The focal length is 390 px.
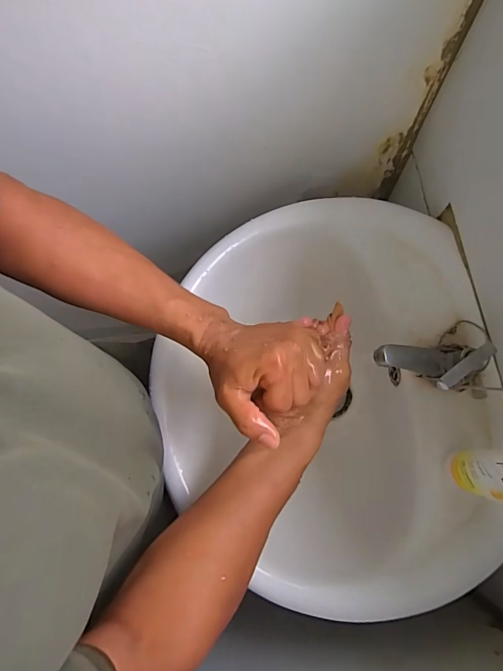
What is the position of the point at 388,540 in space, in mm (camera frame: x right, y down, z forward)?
(153, 226, 423)

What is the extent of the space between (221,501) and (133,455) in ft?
0.28

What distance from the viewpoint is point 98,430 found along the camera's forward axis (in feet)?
0.96

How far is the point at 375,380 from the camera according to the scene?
0.56 meters

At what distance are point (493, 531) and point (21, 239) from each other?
1.694 ft

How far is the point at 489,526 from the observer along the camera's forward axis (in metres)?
0.39

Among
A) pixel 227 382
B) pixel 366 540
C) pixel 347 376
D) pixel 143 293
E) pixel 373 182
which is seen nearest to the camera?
pixel 227 382

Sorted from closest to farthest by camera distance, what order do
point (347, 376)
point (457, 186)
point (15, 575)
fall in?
point (15, 575) → point (347, 376) → point (457, 186)

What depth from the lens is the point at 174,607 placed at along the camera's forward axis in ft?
0.95

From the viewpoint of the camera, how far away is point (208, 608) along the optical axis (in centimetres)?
30.0

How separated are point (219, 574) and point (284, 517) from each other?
7.86 inches

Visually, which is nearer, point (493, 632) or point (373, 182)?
point (493, 632)

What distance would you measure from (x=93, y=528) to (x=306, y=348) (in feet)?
0.65

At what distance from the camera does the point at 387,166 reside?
595mm

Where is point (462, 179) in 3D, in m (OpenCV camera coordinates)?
(0.304, -0.222, 0.534)

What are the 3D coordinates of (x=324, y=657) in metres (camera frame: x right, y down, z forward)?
(0.086, 0.368, 0.446)

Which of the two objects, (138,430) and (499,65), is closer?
(138,430)

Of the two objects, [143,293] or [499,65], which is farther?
[499,65]

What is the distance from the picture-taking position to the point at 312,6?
0.37 meters

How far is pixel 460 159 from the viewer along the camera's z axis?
0.52 meters

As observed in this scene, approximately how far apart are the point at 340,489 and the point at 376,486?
0.05 meters

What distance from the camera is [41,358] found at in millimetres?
267

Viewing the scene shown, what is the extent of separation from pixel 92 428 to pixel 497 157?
563mm
